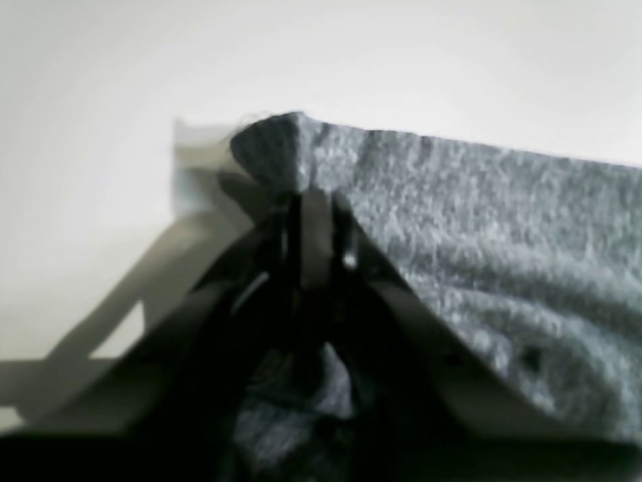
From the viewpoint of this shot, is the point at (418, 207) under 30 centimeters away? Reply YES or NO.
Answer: YES.
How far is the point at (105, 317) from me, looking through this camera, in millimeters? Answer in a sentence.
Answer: Looking through the camera, the point at (105, 317) is about 119 millimeters away.
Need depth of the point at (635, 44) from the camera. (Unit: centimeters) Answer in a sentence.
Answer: The point at (635, 44) lies at roughly 17.3 centimeters from the camera.
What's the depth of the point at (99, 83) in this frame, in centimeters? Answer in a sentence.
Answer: Looking through the camera, the point at (99, 83) is about 13.4 centimeters away.
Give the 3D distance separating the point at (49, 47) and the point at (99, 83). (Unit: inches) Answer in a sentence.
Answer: distance from the point at (49, 47) to the point at (99, 83) is roughly 1.0 inches
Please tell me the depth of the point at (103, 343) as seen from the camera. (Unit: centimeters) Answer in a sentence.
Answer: Measured from the camera, the point at (103, 343) is 11.7 centimeters away.
